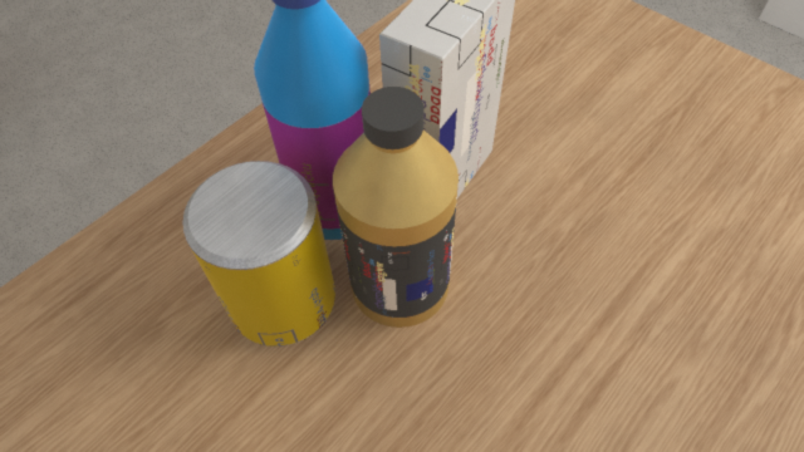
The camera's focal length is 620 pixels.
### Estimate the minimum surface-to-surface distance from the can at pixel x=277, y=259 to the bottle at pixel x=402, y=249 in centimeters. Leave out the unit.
1.1

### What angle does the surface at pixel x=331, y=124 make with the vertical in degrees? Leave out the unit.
1

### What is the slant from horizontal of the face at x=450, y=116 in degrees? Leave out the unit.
90

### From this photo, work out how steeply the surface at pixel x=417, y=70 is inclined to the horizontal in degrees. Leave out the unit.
90

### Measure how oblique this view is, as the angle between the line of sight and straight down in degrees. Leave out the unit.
34

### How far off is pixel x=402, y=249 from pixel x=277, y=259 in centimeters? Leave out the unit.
6.7

